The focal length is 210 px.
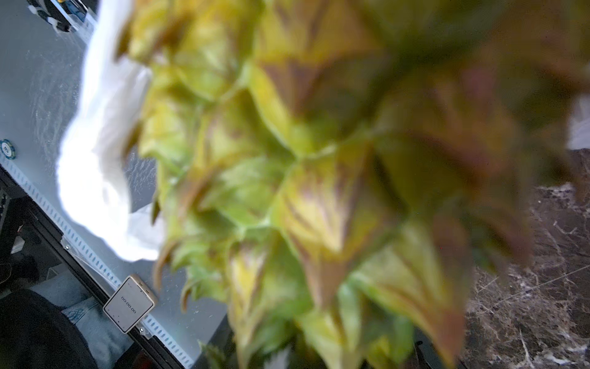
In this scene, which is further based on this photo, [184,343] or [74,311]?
[74,311]

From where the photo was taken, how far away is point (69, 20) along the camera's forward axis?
310 millimetres

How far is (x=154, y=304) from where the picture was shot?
441 millimetres

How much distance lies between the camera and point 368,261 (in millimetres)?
64

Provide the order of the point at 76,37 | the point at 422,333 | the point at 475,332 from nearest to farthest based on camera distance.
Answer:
the point at 422,333 → the point at 475,332 → the point at 76,37

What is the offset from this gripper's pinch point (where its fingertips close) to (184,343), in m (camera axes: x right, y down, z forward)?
(-0.237, 0.262, 0.355)

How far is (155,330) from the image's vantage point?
0.466 m

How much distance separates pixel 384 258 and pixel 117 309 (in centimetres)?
64.7

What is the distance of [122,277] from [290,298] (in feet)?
1.815

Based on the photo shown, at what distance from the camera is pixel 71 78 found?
344mm

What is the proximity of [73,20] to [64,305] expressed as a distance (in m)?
0.754

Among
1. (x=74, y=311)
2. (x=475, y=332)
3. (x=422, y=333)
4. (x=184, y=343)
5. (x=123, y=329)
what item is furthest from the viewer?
(x=74, y=311)

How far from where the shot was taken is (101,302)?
0.496 metres

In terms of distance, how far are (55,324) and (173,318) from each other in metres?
0.511

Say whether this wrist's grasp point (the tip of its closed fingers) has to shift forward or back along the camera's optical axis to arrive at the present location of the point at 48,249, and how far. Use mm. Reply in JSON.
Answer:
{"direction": "forward", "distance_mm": 412}

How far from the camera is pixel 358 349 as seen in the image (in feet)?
0.211

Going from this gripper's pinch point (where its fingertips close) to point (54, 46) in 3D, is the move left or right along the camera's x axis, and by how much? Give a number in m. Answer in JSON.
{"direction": "left", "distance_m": 0.387}

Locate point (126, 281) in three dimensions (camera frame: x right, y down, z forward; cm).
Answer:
(-35.8, 18.5, 44.4)

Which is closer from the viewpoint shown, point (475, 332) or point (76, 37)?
point (475, 332)

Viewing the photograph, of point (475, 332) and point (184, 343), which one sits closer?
point (475, 332)

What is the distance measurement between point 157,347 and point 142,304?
0.112 m

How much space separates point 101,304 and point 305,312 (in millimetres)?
673

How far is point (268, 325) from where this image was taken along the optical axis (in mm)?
64

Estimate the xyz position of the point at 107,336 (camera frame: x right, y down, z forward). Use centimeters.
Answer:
(-57.1, 42.3, 63.6)

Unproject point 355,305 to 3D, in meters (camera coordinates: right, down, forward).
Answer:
(0.019, 0.033, 0.063)

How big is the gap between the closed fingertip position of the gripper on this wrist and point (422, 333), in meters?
0.073

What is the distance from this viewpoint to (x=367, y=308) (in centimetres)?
6.5
